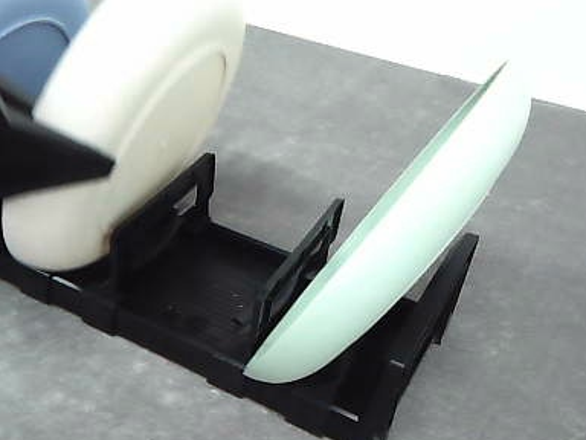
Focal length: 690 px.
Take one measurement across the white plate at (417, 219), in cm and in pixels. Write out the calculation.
Actual span ≈ 15.8 cm
Edge pixels: (279, 381), (524, 92)
Span in pixels = √((524 - 279)² + (381 - 92)²) = 379 px
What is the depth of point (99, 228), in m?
0.364
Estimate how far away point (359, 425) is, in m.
0.357
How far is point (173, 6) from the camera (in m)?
0.312
